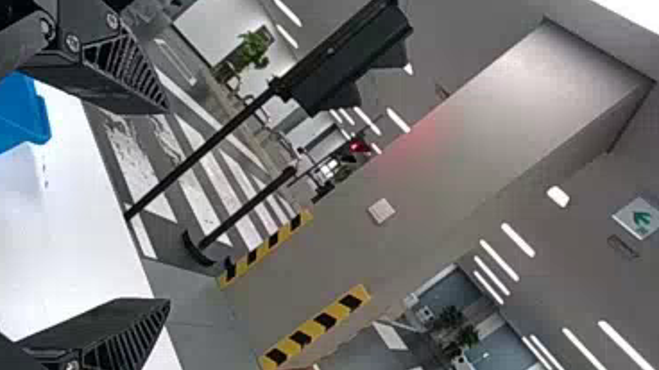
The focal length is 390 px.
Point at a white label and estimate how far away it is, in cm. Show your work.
Location: (640, 217)
Edges: (628, 230), (652, 206)
Size in pixels = √((652 − 628)² + (230 − 206)²) = 34 px
Physical size ≈ 23.1 cm
Distance = focal length × physical size ÷ size in pixels = 390 × 23.1 ÷ 34 = 265.0 cm
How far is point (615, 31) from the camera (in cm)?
201.7
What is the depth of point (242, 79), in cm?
989.7
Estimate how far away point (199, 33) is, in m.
9.287
